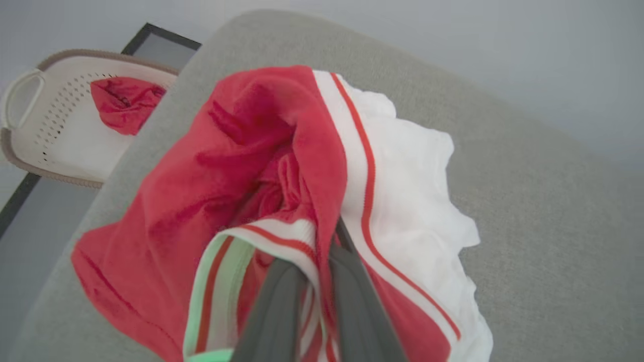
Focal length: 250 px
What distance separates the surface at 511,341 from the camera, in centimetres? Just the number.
18.2
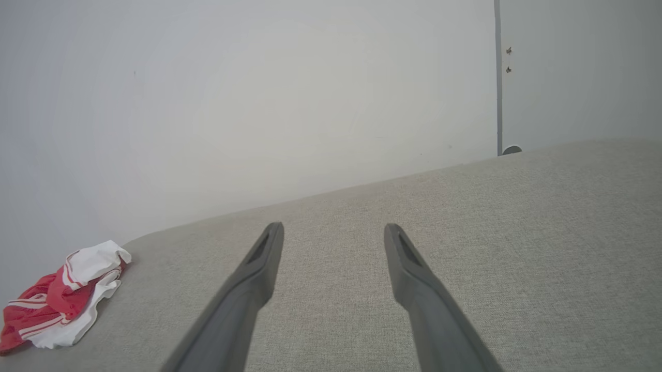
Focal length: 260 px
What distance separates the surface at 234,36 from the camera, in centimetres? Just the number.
51.5
